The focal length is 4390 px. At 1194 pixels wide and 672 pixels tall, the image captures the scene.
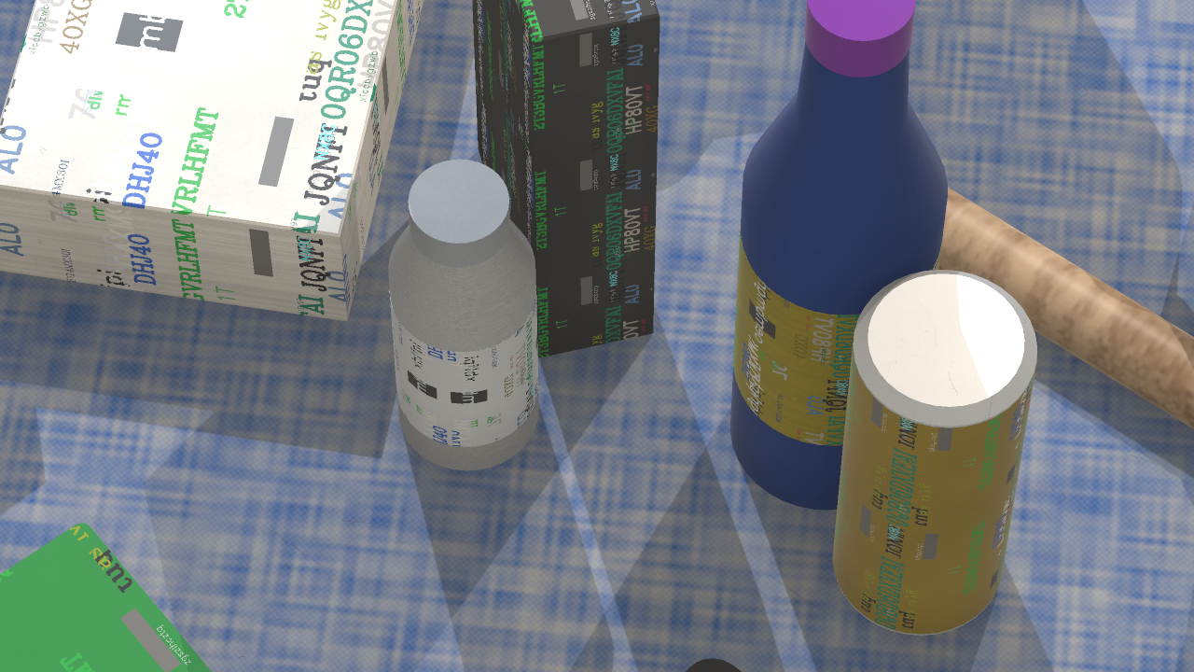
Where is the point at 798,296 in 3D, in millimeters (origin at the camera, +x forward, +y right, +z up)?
(1282, 59, 12)

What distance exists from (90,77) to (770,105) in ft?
0.747

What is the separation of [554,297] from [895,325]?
0.158 m

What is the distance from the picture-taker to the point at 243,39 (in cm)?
141.6

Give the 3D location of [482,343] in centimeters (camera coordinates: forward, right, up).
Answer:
(132.7, -3.5, -0.2)

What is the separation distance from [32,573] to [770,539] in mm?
231

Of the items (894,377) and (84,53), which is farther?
(84,53)

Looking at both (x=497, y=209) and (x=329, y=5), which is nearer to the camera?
(x=497, y=209)

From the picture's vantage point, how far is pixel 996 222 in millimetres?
1412

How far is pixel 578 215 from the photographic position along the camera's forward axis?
134.7 cm

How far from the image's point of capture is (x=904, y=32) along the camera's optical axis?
1200mm

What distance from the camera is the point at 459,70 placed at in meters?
1.472

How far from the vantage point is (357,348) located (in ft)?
4.639

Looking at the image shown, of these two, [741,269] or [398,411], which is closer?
[741,269]

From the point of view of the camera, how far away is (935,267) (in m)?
1.296

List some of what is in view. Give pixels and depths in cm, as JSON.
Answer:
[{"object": "can", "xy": [932, 450], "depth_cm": 125.9}, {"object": "box", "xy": [576, 155], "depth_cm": 131.9}]

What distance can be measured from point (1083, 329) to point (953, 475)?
5.45 inches

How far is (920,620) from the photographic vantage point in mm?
1346
